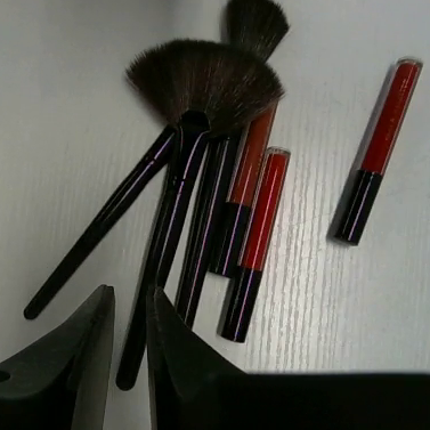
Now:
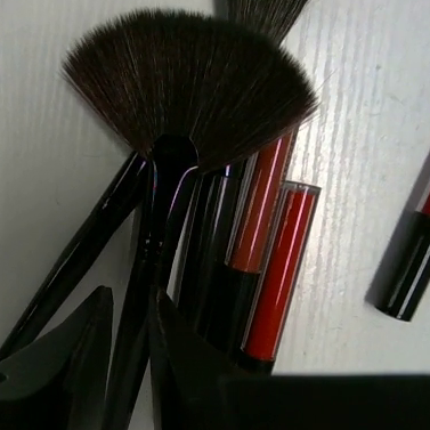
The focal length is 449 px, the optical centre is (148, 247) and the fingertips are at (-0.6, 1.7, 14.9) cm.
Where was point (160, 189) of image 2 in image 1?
[184, 144]
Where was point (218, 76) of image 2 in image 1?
[223, 73]
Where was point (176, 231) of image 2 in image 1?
[194, 173]
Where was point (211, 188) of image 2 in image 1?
[217, 151]
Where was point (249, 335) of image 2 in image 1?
[244, 254]
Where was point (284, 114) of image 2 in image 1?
[264, 95]
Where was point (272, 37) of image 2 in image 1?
[256, 56]
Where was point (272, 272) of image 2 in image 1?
[259, 207]
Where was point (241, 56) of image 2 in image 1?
[237, 62]
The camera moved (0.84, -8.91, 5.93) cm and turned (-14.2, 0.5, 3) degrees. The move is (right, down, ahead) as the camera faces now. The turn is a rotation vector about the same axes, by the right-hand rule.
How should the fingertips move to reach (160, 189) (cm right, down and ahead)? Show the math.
Same point in image 1: (184, 144)
Lens distortion: small
Corrected for the turn = (184, 144) rotated by (14.2, -0.5, -3) degrees = (174, 15)
Parallax in y = 15 − 189 = -174 px
Pixels from centre = 15 − 247 = -232 px
Depth = (focal length × move down − pixels from centre × move ahead) ÷ parallax = (449 × (-8.91) − (-232) × 5.93) ÷ (-174) = (-4000.59 − (-1375.76)) ÷ (-174) = -2624.83 ÷ (-174) = 15.1 cm
Right of the camera = (x − centre x) × depth ÷ focal length = (160 − 148) × 15.1 ÷ 449 = 0.4 cm
Down from the camera = (y − centre y) × depth ÷ focal length = (189 − 247) × 15.1 ÷ 449 = -2.0 cm
Offset = (right, down, depth) − fingertips = (0.4, -2.0, 15.1) − (-0.6, 1.7, 14.9) = (1.0, -3.7, 0.2) cm
If I closed now, would that point be between the fingertips? no
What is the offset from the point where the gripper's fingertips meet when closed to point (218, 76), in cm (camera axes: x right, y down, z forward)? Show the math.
Same point in image 1: (223, 73)
Lens distortion: small
Corrected for the turn = (223, 73) rotated by (14.2, -0.5, -3) degrees = (216, -76)
Parallax in y = -76 − 76 = -152 px
Pixels from centre = -76 − 247 = -323 px
Depth = (focal length × move down − pixels from centre × move ahead) ÷ parallax = (449 × (-8.91) − (-323) × 5.93) ÷ (-152) = (-4000.59 − (-1915.39)) ÷ (-152) = -2085.2 ÷ (-152) = 13.7 cm
Right of the camera = (x − centre x) × depth ÷ focal length = (218 − 148) × 13.7 ÷ 449 = 2.1 cm
Down from the camera = (y − centre y) × depth ÷ focal length = (76 − 247) × 13.7 ÷ 449 = -5.2 cm
Offset = (right, down, depth) − fingertips = (2.1, -5.2, 13.7) − (-0.6, 1.7, 14.9) = (2.7, -6.9, -1.2) cm
If I closed now, would that point be between the fingertips? no
